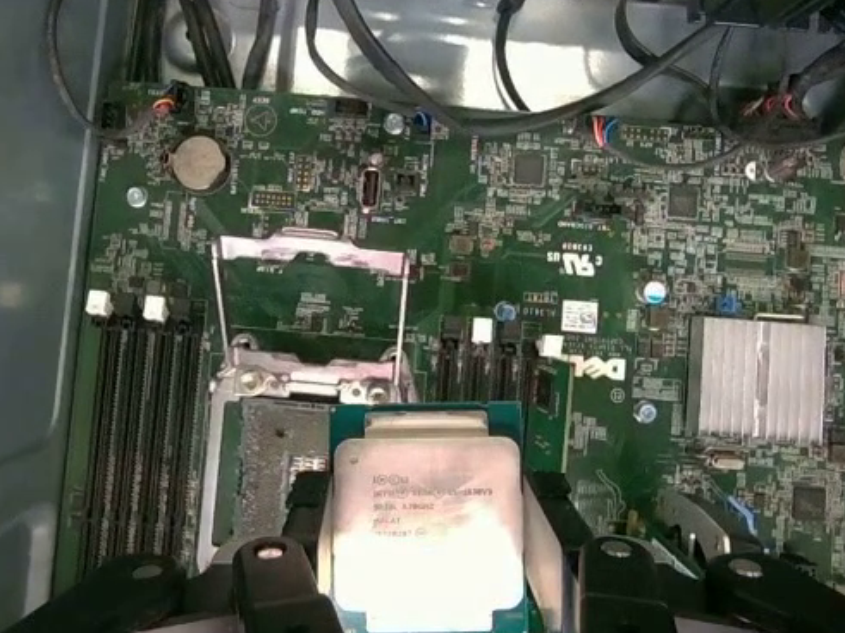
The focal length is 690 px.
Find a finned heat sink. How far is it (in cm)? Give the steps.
Pixel: (761, 379)
Edges: (688, 377), (824, 383)
Apparent size = √((824 - 688)² + (383 - 377)²) = 136 px
Real size ≈ 4.6 cm
Depth = focal length · real size / apparent size = 690 · 4.6 / 136 = 23.3 cm
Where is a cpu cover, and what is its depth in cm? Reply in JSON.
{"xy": [355, 258], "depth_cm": 24.8}
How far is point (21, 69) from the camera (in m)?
0.21
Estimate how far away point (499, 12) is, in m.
0.27
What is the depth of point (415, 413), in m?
0.16
